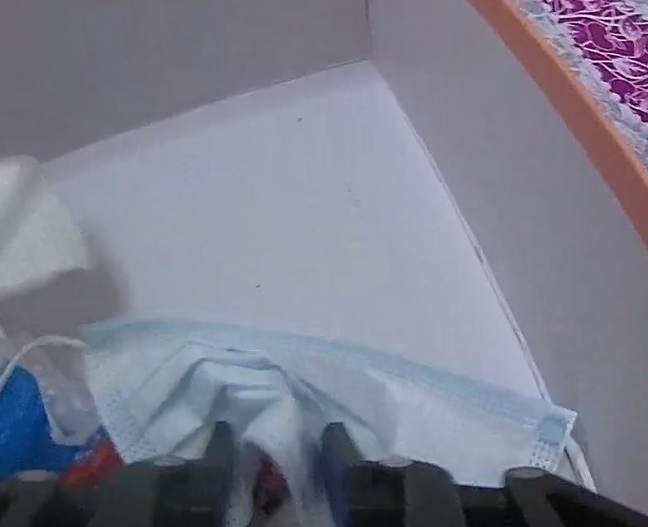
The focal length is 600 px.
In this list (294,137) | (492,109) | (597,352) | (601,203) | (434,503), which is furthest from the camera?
(294,137)

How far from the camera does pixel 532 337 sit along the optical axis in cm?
21.6

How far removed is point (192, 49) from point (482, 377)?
0.197 metres

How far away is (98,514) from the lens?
0.072 m

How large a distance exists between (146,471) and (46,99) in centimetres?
23.6

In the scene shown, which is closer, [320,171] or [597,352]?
[597,352]

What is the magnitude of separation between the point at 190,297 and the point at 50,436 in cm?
8.6

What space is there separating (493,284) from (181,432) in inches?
5.57

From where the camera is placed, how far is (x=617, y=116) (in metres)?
0.281

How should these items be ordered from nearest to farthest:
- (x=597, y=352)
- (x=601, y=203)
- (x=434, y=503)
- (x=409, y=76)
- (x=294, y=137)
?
(x=434, y=503) → (x=601, y=203) → (x=597, y=352) → (x=409, y=76) → (x=294, y=137)

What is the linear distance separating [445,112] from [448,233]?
2.04 inches

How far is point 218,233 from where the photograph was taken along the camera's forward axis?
26.5 cm

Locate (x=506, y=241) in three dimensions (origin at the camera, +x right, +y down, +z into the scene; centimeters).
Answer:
(6.8, -0.9, 21.6)

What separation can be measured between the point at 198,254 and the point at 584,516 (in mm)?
211

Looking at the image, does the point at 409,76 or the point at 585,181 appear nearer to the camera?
the point at 585,181

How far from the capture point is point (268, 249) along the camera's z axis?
25.9 centimetres

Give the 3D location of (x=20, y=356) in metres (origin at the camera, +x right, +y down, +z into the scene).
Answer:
(-0.108, 0.032, 0.193)

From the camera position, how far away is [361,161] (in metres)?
0.276

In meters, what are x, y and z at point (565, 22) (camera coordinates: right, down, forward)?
(0.147, -0.145, 0.320)

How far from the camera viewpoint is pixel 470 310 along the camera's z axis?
0.235 m

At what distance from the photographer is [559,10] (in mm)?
325

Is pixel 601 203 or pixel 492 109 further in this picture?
pixel 492 109

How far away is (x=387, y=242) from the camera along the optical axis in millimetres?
254
